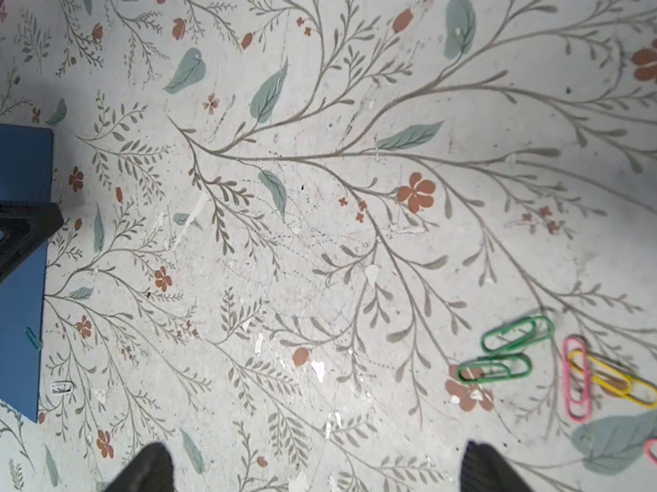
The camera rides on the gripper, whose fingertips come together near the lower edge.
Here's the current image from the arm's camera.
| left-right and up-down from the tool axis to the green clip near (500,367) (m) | 0.066 right, 0.037 down |
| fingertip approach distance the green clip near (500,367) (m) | 0.066 |
